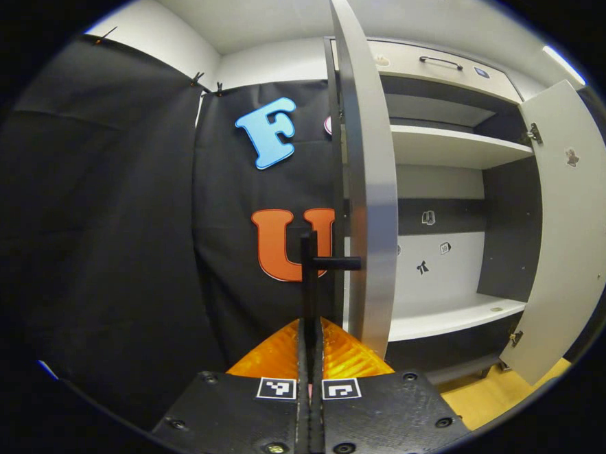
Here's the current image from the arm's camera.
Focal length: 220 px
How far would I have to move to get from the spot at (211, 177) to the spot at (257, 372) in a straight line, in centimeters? 84.0 cm
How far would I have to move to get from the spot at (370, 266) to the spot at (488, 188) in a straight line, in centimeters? 66.0 cm
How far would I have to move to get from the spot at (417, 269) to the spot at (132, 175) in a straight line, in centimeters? 95.6 cm
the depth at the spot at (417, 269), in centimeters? 56.5 cm
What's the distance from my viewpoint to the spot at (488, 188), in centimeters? 47.8 cm
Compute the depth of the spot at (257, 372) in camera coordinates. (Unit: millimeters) 77 mm
